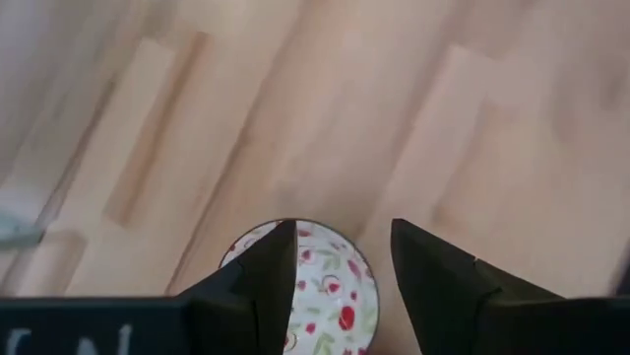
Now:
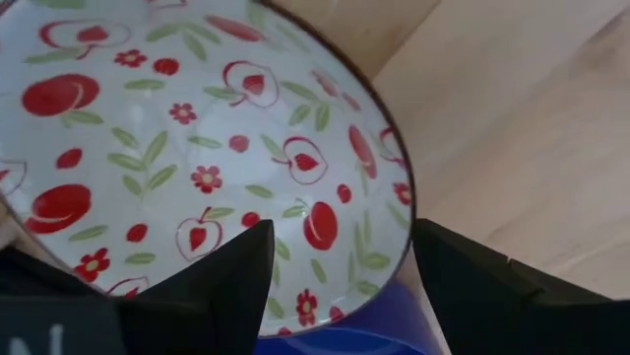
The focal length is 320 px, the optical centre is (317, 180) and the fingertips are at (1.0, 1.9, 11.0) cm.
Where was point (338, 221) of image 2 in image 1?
[354, 312]
